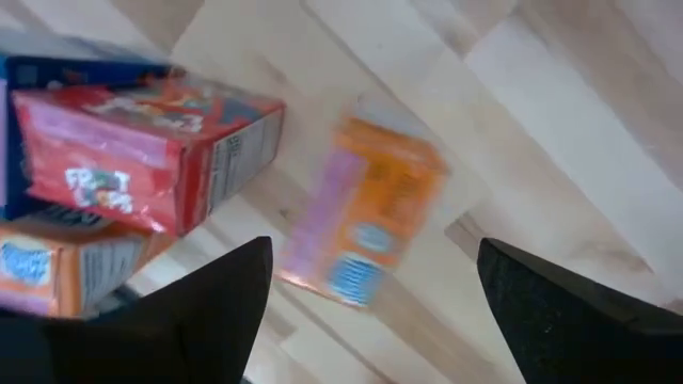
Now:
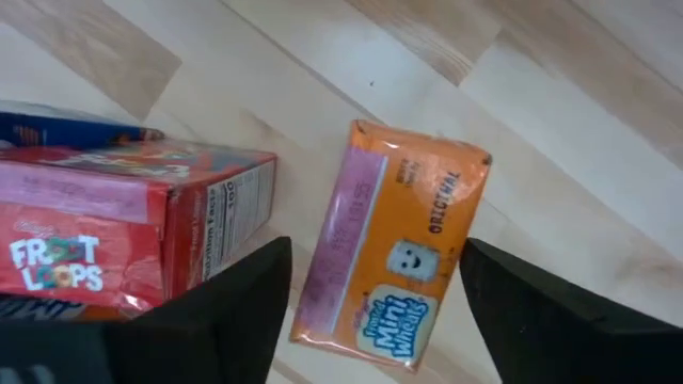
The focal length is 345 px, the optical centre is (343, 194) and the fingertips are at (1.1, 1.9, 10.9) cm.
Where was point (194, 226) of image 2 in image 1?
[202, 174]
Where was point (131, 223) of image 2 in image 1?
[153, 168]
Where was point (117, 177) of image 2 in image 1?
[144, 132]
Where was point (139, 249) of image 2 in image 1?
[159, 187]
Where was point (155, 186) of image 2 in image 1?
[172, 142]
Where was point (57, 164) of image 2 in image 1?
[98, 113]
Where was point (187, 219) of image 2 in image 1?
[196, 168]
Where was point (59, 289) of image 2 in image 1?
[100, 207]
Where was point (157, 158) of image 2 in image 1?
[177, 105]
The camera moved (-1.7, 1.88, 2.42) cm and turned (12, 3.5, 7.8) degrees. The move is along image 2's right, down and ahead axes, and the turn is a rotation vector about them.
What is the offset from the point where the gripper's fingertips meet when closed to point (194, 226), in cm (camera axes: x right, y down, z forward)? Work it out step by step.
Same point in image 1: (202, 174)
Lens distortion: small
With the camera's turn undone = (202, 174) rotated by (-12, -3.5, -7.8) degrees = (178, 269)
Parallax in y = 269 - 226 = 43 px
Pixels from centre = 269 - 194 = 75 px
Depth = (focal length · move down - pixels from centre · move ahead) / parallax = (345 · 1.88 - 75 · 2.42) / 43 = (648.6 - 181.5) / 43 = 467.1 / 43 = 10.9 cm
Right of the camera = (x - centre x) · depth / focal length = (194 - 343) · 10.9 / 345 = -4.7 cm
Down from the camera = (y - centre y) · depth / focal length = (226 - 194) · 10.9 / 345 = 1.0 cm
Offset = (right, down, depth) - fingertips = (-4.7, 1.0, 10.9) - (1.1, 1.9, 10.9) = (-5.8, -0.9, 0.0) cm
Would closing now pinch that exact spot? no
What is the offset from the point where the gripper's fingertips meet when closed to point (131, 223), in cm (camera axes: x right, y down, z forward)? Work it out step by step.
Same point in image 1: (153, 168)
Lens distortion: small
With the camera's turn undone = (153, 168) rotated by (-12, -3.5, -7.8) degrees = (125, 270)
Parallax in y = 270 - 223 = 47 px
Pixels from centre = 270 - 194 = 76 px
Depth = (focal length · move down - pixels from centre · move ahead) / parallax = (345 · 1.88 - 76 · 2.42) / 47 = (648.6 - 183.92) / 47 = 464.68 / 47 = 9.9 cm
Right of the camera = (x - centre x) · depth / focal length = (131 - 343) · 9.9 / 345 = -6.1 cm
Down from the camera = (y - centre y) · depth / focal length = (223 - 194) · 9.9 / 345 = 0.8 cm
Offset = (right, down, depth) - fingertips = (-6.1, 0.8, 9.9) - (1.1, 1.9, 10.9) = (-7.2, -1.1, -1.0) cm
Would closing now pinch that exact spot? no
